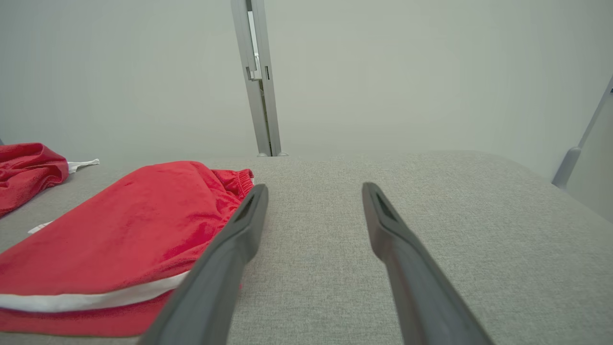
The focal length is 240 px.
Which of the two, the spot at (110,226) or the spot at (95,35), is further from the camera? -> spot at (95,35)
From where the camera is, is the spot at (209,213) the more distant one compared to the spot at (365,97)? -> No
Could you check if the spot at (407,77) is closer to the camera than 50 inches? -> Yes
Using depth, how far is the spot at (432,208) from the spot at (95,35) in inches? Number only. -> 35.7
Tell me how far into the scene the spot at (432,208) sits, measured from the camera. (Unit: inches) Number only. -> 11.6
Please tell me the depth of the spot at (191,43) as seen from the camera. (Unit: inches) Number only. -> 24.5
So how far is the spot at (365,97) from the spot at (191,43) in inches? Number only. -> 19.5
